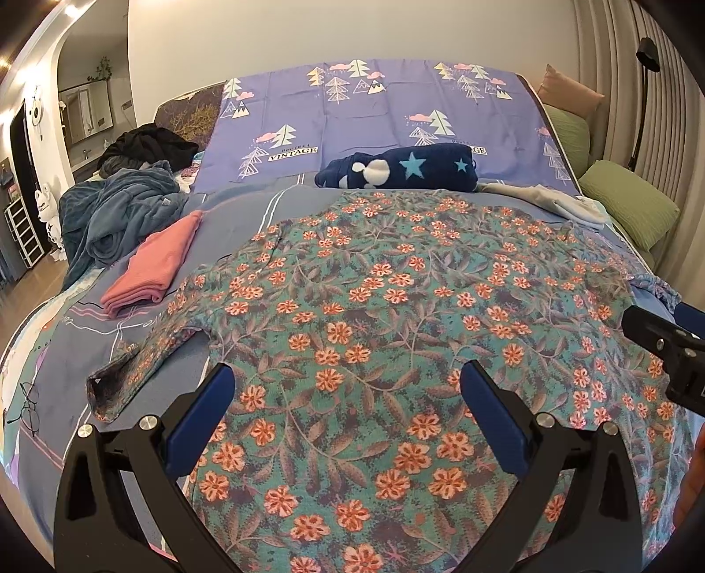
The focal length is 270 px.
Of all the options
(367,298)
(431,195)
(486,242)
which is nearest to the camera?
(367,298)

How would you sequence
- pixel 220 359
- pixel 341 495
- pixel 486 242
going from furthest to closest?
pixel 486 242, pixel 220 359, pixel 341 495

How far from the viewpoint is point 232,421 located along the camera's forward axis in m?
0.151

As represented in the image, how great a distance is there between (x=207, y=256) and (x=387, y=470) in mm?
406

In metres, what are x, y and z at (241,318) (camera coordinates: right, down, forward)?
(-0.094, 0.027, 0.223)

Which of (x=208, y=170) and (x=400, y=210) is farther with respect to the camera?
(x=208, y=170)

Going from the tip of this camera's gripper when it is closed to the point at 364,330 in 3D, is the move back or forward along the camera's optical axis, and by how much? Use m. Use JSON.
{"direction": "forward", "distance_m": 0.076}

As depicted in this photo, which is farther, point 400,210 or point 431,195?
point 431,195

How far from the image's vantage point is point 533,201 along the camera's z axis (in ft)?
1.369

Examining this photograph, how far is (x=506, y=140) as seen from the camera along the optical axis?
818 mm

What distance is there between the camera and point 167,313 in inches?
12.05

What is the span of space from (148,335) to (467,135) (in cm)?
109.0

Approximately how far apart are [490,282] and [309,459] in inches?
8.73

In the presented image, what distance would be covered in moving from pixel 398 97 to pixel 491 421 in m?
1.148

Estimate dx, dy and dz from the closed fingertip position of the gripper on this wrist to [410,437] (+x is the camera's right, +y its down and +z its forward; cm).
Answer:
(3.6, 5.3, 0.8)

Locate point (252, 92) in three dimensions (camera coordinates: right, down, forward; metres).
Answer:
(-0.447, -0.896, 0.956)

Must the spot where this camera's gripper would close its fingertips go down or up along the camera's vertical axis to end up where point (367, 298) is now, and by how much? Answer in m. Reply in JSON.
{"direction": "up", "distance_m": 0.025}

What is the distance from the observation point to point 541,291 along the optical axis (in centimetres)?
22.7

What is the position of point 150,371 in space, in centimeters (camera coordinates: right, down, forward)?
(-20.1, 8.5, 21.0)

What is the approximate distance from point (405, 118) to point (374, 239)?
2.610ft

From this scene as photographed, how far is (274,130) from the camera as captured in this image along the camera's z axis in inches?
35.69

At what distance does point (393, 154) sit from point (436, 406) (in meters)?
0.506

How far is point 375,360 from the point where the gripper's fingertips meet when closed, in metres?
0.057

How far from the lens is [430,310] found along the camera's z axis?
21.8cm

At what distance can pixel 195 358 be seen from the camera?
0.677ft

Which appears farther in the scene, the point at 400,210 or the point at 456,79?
the point at 456,79

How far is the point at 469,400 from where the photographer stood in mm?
98
